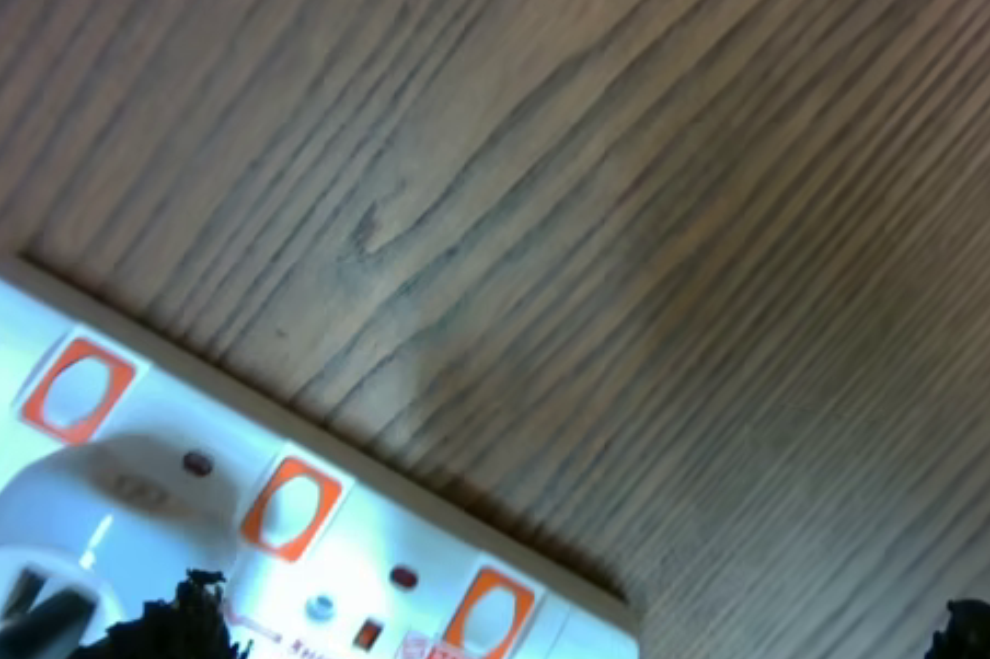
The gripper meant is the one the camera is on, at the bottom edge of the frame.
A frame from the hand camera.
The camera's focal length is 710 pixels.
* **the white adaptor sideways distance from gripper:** left: 0.099 m
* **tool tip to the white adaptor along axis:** 0.049 m
